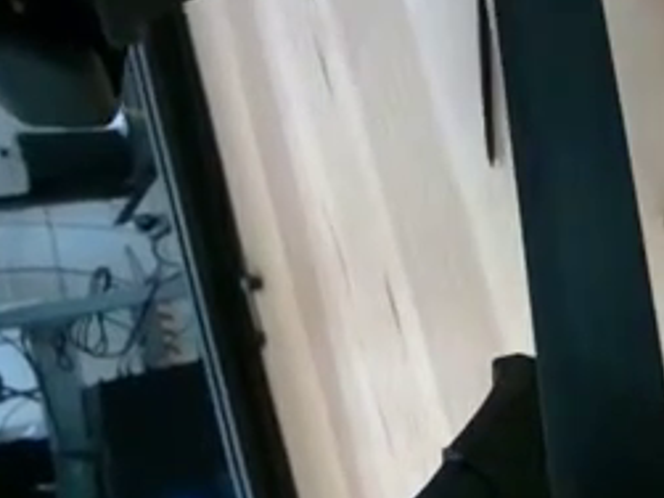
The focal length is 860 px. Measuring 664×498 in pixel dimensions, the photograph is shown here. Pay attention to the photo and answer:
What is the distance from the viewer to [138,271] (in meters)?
3.090

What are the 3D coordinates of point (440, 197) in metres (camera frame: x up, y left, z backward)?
(0.016, -0.034, -0.267)

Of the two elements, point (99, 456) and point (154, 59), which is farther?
point (99, 456)

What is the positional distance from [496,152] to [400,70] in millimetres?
53

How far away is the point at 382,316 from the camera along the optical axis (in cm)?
31.1

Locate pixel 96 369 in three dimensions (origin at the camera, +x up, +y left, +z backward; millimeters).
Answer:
(-353, 667, -2704)

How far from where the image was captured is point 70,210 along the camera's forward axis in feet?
10.326

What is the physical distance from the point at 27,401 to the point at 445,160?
2433 millimetres

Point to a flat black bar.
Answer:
(570, 157)

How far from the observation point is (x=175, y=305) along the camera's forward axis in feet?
9.495

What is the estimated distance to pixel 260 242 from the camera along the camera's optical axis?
397 mm

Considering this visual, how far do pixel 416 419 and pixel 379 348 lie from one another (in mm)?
30

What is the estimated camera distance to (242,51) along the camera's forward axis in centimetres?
38.4

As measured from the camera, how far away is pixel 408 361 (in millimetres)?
299

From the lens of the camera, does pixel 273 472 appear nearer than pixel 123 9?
No

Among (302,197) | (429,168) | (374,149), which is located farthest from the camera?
(302,197)

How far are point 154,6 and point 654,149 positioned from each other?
4.30 inches

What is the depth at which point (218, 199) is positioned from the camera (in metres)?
0.428
